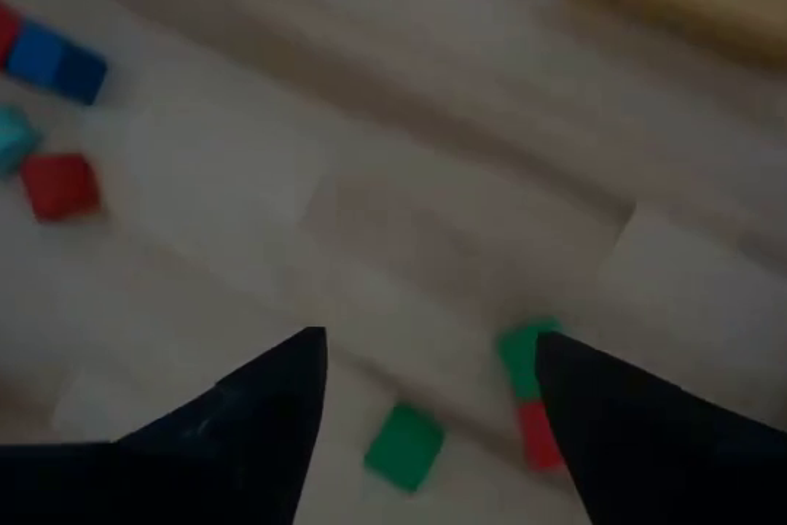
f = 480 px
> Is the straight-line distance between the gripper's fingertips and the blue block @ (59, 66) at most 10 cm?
No.
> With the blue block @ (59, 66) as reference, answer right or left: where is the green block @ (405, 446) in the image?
Right.
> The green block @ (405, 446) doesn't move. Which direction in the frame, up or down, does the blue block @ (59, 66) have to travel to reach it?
Down.
